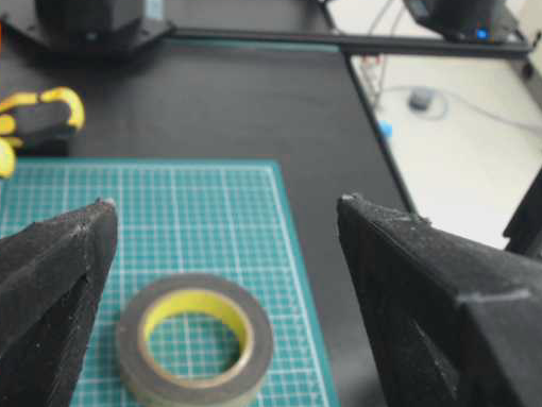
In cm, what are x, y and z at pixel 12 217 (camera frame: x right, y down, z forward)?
(-22.6, 1.2, 58.2)

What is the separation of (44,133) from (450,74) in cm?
204.4

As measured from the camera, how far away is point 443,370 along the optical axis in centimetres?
12.8

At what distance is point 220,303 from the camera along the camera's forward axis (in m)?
0.54

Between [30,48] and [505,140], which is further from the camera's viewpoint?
[505,140]

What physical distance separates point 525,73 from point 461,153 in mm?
513

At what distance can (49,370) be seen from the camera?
0.13m

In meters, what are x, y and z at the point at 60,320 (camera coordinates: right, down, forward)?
(-0.042, 0.023, 0.135)

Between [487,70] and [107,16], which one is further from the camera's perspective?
[487,70]

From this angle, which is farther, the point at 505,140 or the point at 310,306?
the point at 505,140

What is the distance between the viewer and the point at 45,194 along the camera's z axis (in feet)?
1.99

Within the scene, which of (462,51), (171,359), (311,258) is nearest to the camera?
(171,359)

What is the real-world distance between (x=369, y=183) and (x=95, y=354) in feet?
1.07

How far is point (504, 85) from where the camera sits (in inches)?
90.09

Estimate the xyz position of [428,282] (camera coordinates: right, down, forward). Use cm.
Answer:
(2.5, 1.3, 11.0)

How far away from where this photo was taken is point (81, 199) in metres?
0.61

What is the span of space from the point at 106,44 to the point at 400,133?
1.38 metres

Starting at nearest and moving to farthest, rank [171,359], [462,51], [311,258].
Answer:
[171,359] → [311,258] → [462,51]

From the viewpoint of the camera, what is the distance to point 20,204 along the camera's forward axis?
0.59m

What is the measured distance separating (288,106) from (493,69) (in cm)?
179.2

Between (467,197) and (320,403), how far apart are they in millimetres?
1451

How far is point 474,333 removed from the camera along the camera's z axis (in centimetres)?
9.5

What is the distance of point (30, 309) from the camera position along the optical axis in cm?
10.7
